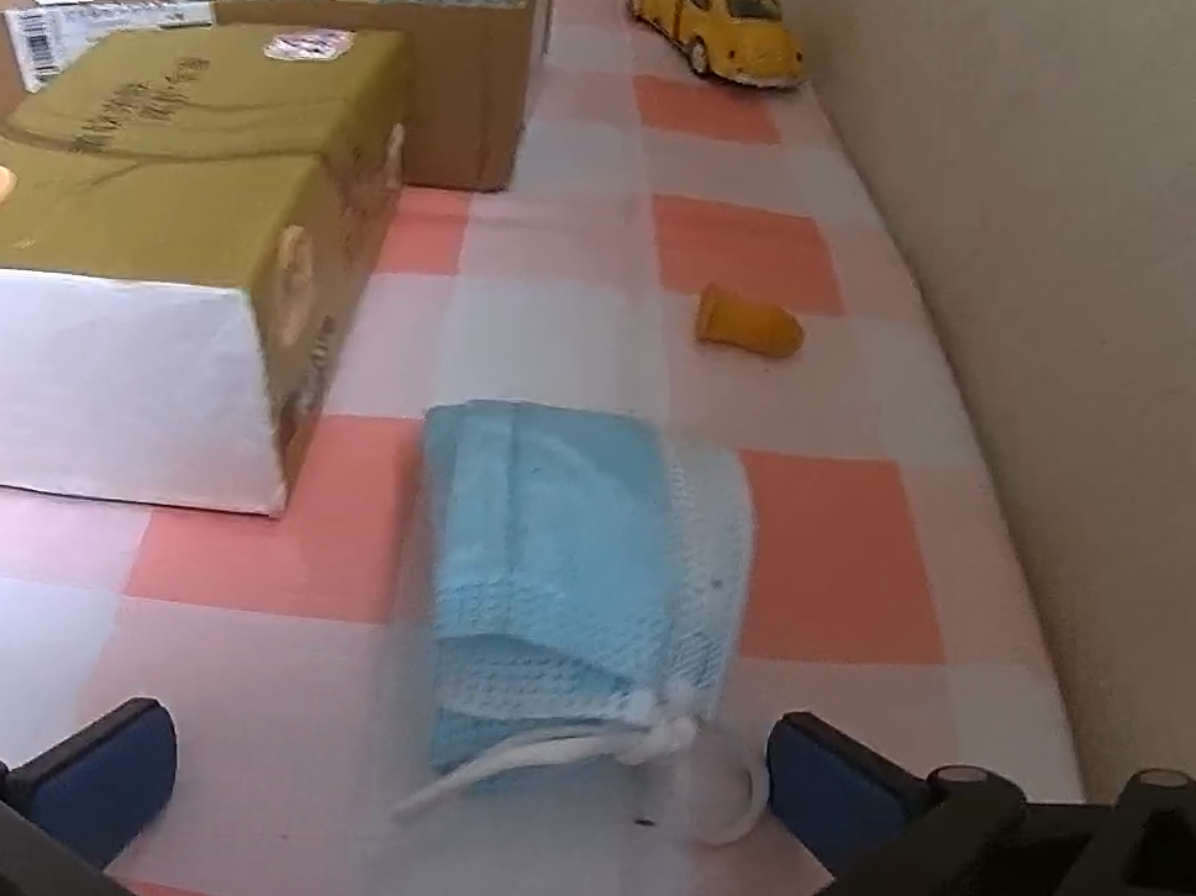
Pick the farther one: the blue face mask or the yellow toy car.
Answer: The yellow toy car.
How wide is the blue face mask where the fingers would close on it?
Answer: 0.048 metres.
